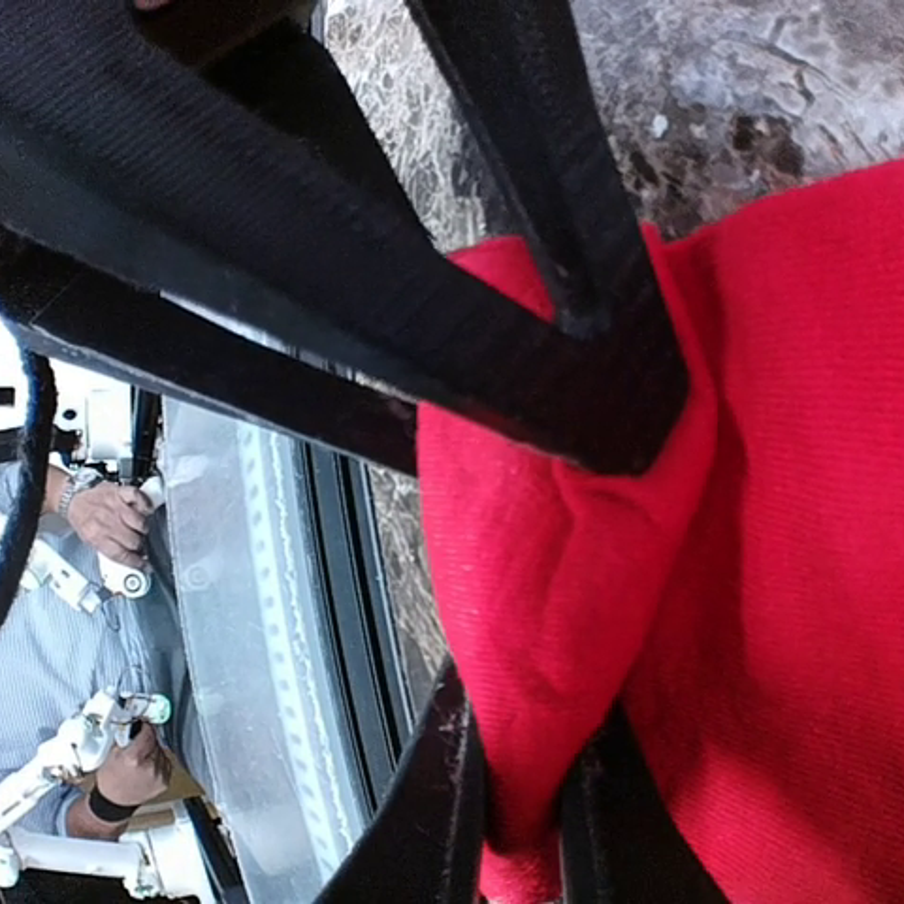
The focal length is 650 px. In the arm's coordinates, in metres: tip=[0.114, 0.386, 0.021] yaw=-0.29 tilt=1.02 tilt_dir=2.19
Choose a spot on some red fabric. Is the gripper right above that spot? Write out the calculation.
Red fabric: pixel (857, 611)
Going straight down, the gripper lands at: (600, 660)
Error right in the image ≈ 0.037 m
Error up in the image ≈ 0.015 m
Image right, in the arm's axes = (cos(yaw), sin(yaw)) = (cos(-0.29), sin(-0.29)) = (0.958, -0.286)
Image up, in the arm's axes = (-sin(yaw), cos(yaw)) = (0.286, 0.958)
Move = error right × image right + error up × image up = 0.037 × (0.958, -0.286) + 0.015 × (0.286, 0.958) = (0.040, 0.004) m
Goal = tip + move = (0.114, 0.386) + (0.040, 0.004) = (0.154, 0.390) m
Length of the move = √(0.040² + 0.004²) = 0.040 m
Lined up (within 0.02 m)? 0.040 ≥ 0.02, so no
